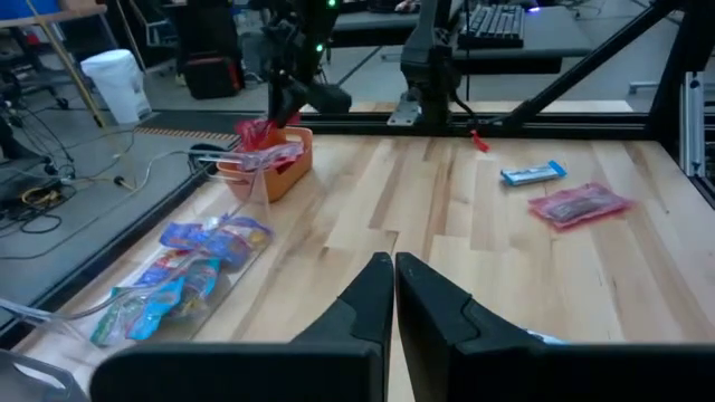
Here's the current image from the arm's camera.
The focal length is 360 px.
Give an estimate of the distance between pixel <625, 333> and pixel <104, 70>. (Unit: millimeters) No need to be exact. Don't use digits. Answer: Four thousand two hundred fifty-two millimetres.
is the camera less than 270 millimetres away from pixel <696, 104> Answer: No.
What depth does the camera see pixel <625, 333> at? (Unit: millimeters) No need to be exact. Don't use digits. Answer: Three hundred twelve millimetres.
